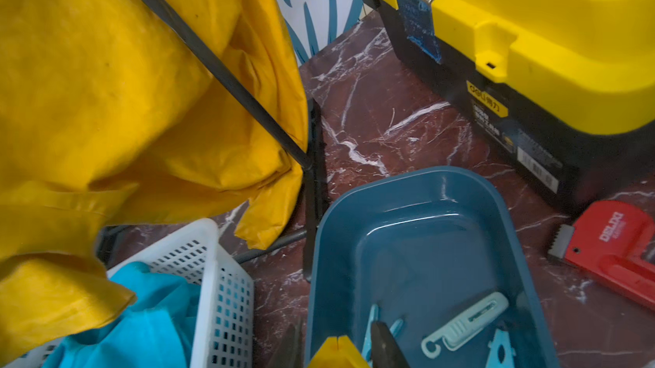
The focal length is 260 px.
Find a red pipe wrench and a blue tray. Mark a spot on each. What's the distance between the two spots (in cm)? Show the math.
Red pipe wrench: pixel (635, 263), depth ≈ 17.6 cm
Blue tray: pixel (413, 182), depth ≈ 24.6 cm
Gap across the image ≈ 13.9 cm
Depth gap = 24.6 − 17.6 = 7.0 cm
Straight-line distance = √(gap across the image² + depth gap²) = √(13.9² + 7.0²) = 15.6 cm
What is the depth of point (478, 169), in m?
0.283
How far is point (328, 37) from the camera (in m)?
0.602
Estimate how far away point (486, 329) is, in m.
0.210
